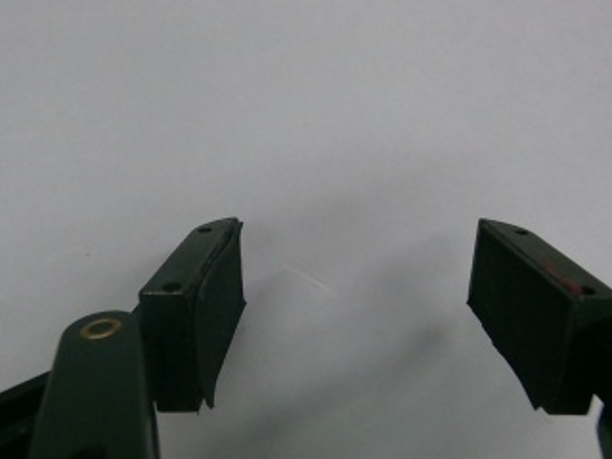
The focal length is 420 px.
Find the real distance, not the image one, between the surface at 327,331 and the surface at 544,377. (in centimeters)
5.7 cm
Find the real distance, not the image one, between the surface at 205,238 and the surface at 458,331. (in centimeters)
7.7 cm
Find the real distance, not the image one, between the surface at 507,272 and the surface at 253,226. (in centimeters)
7.4 cm
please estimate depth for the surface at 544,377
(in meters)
0.072 m
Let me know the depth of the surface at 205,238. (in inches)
3.4 in
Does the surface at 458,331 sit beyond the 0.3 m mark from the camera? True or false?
false
